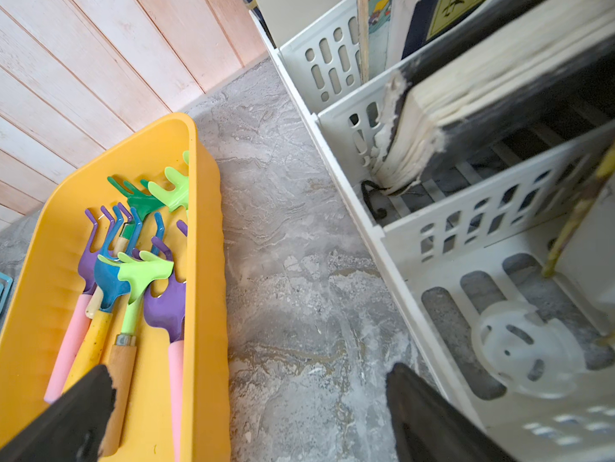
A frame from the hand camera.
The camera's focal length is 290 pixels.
Operator: Which one is more in the foreground, the spot at pixel (51,198) or the yellow storage box @ (208,275)?
Robot: yellow storage box @ (208,275)
Operator: How much distance separates the camera from the spot at pixel (32,229), in mm? Leave out the unit.
Robot: 448
Operator: Between the spot at pixel (291,108) and the spot at pixel (561,265), which is nearer the lens?
Robot: spot at pixel (561,265)
Operator: depth of the spot at pixel (136,139)
(Unit: mm) Leave out the unit.
Robot: 286
Operator: How long would a straight line from the yellow storage box @ (208,275) to the spot at pixel (291,108) be, in mm? Leave out the unit.
Robot: 202
